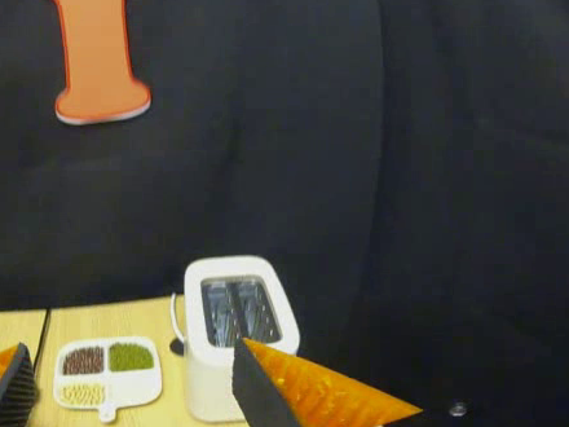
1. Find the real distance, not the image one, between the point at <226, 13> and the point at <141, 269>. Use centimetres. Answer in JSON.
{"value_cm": 51.8}
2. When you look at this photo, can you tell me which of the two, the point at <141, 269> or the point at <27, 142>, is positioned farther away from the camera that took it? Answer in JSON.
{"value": "point at <141, 269>"}
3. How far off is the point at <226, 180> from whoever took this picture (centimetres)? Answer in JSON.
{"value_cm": 69.3}
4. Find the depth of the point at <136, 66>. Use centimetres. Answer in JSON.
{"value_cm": 55.6}
